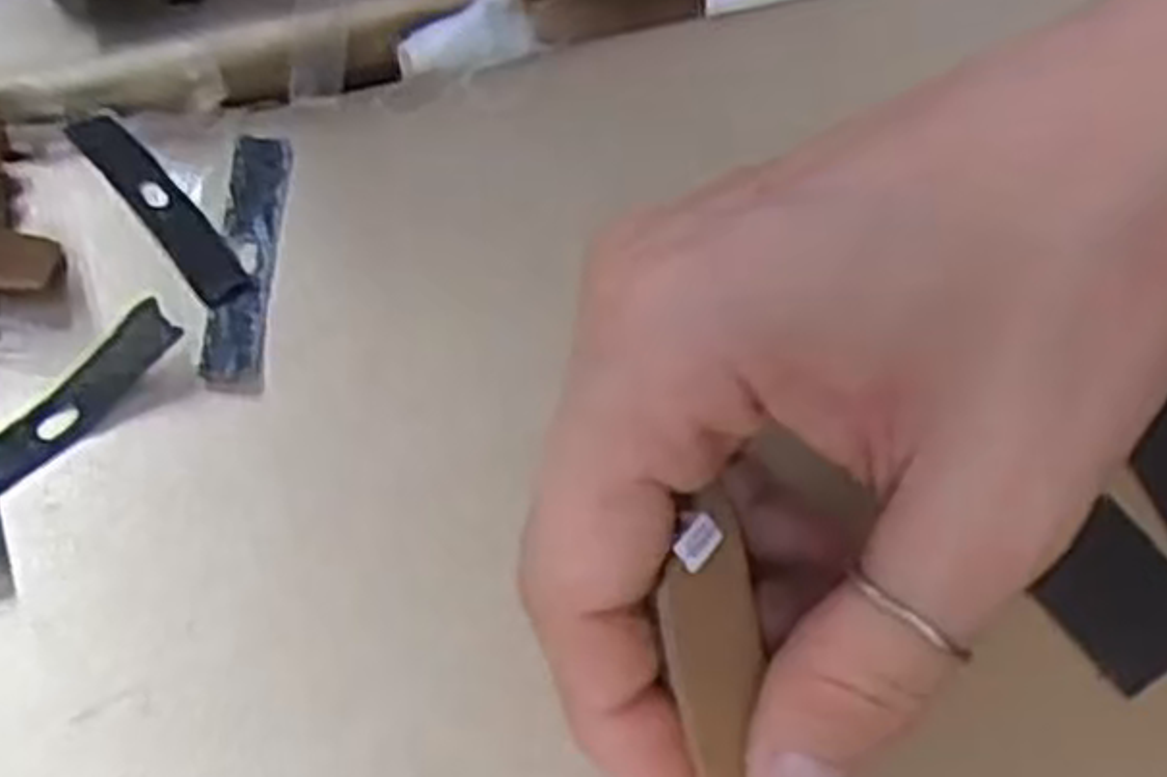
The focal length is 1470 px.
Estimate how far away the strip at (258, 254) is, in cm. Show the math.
Edge pixels: (264, 137), (229, 393)
Physical size ~ 4.8 cm
Apparent size = sqrt((264 - 229)**2 + (393 - 137)**2) = 258 px
Depth = focal length * physical size / apparent size = 1470 * 4.8 / 258 = 27.3 cm
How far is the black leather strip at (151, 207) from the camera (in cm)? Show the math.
Edge pixels: (87, 117), (236, 299)
Physical size ~ 4.4 cm
Apparent size = sqrt((236 - 87)**2 + (299 - 117)**2) = 235 px
Depth = focal length * physical size / apparent size = 1470 * 4.4 / 235 = 27.5 cm
